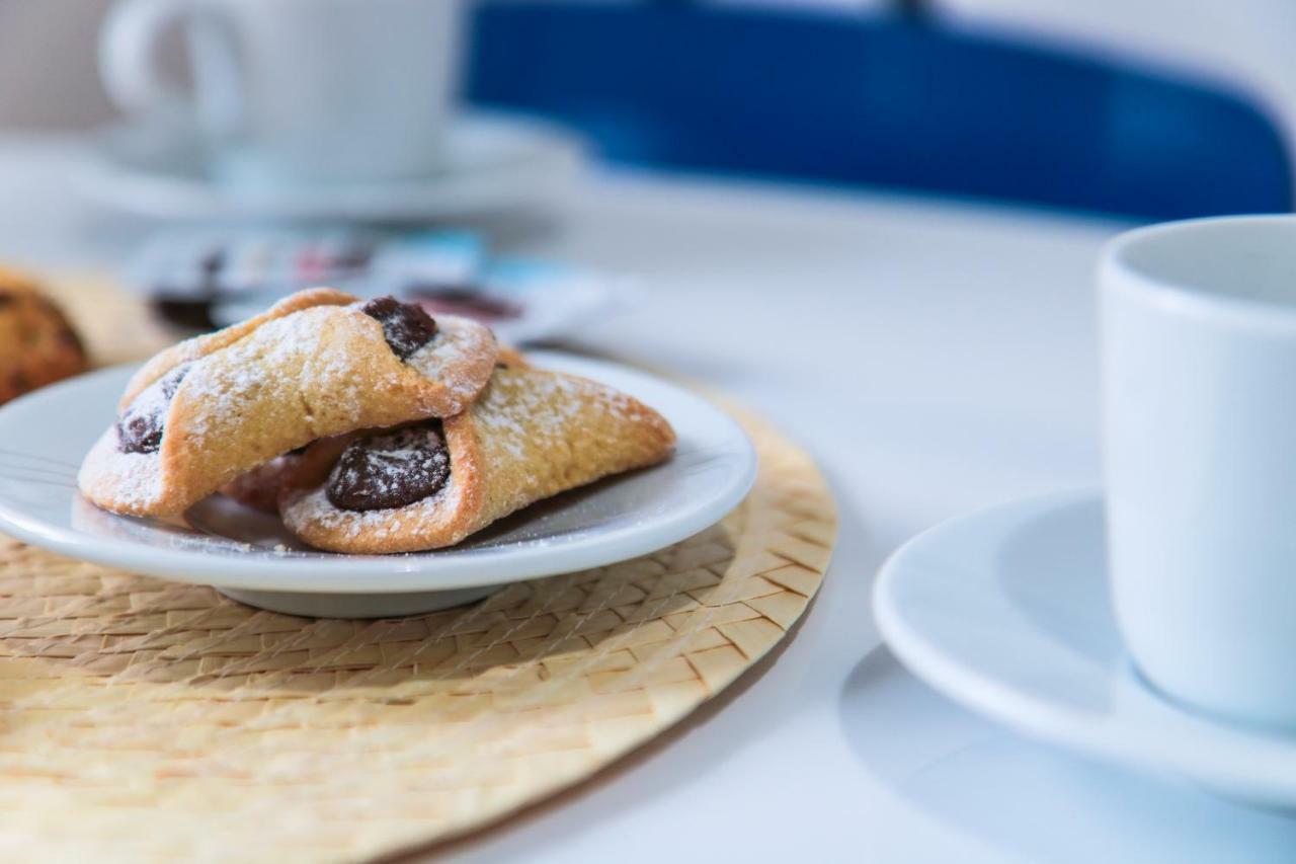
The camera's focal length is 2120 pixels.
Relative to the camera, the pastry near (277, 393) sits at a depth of 393 mm.
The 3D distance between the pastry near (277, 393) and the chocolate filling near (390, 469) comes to 25 mm.
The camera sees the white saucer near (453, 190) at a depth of 665 mm.
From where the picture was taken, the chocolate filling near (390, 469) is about 394 mm away.
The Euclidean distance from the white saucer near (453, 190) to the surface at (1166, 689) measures 374 mm.
